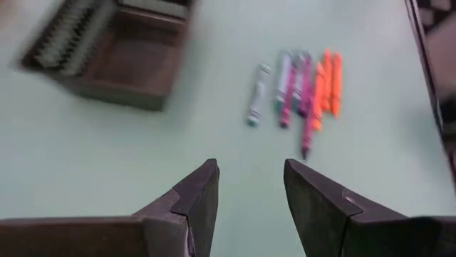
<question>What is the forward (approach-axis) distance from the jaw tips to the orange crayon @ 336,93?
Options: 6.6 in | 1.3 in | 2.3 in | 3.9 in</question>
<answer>6.6 in</answer>
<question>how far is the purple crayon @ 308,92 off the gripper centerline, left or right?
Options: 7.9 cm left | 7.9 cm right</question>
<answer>7.9 cm right</answer>
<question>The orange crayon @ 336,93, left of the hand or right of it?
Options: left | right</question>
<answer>right</answer>
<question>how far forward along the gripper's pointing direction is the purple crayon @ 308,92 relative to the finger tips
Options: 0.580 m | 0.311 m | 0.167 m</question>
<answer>0.167 m</answer>
